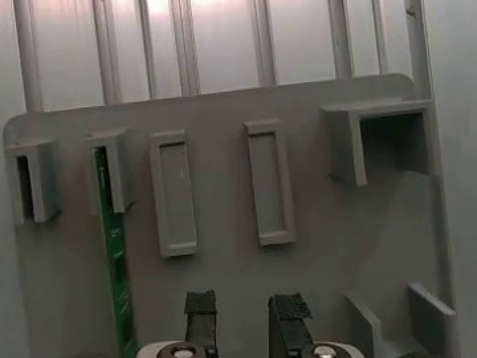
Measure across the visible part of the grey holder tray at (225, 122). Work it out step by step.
Actual span ≈ 20.8 cm
Edges: (22, 282), (433, 237)
Span in the image = √((433 - 22)² + (282 - 237)²) = 413 px
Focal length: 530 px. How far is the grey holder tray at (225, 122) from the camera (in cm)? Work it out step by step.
Distance = focal length · actual span / span in the image = 530 · 20.8 / 413 = 26.7 cm
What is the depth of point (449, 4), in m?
0.271
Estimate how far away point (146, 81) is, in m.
0.267
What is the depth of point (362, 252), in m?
0.263
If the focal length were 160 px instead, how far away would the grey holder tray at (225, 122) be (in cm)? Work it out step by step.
Distance = focal length · actual span / span in the image = 160 · 20.8 / 413 = 8.1 cm
